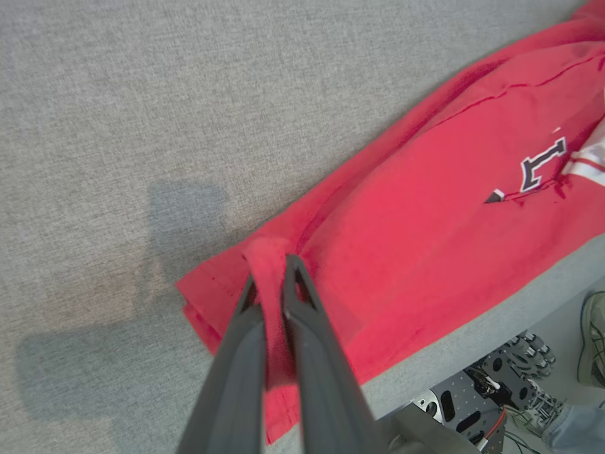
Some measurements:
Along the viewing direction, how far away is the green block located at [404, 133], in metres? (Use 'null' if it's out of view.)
null
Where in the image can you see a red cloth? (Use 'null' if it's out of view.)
[449, 190]
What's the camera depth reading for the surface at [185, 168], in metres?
It's 0.145 m away.
